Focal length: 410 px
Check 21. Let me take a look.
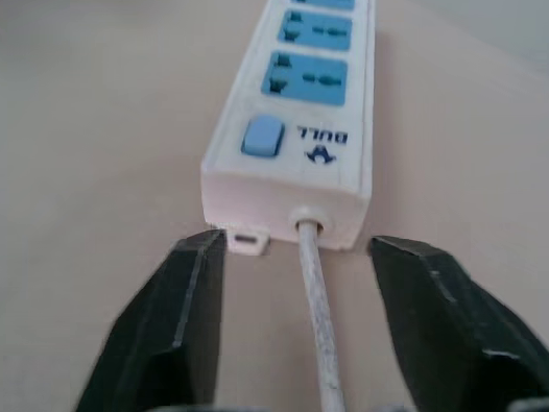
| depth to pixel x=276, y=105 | 17cm |
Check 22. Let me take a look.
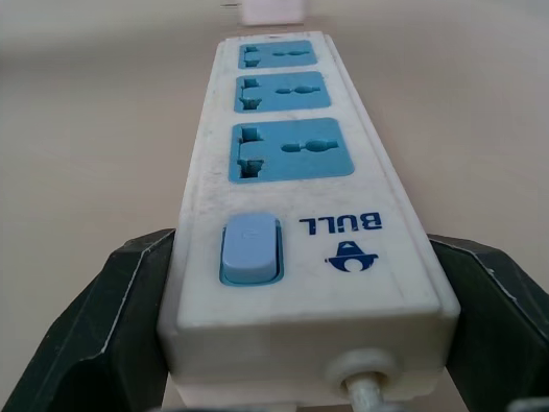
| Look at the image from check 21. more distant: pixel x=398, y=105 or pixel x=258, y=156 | pixel x=398, y=105 |
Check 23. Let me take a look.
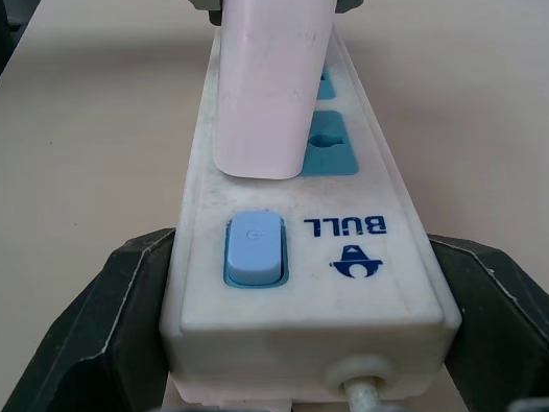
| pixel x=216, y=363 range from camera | 8cm |
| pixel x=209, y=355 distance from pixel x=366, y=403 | 3cm |
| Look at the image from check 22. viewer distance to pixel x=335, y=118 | 13cm |
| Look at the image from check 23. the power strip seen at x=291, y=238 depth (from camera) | 9cm |
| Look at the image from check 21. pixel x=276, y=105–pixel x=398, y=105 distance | 12cm |
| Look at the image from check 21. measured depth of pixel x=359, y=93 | 19cm |
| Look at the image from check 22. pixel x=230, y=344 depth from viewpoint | 7cm |
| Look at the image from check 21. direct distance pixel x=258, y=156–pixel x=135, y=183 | 7cm |
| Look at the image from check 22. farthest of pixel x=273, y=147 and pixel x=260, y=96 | pixel x=260, y=96 |
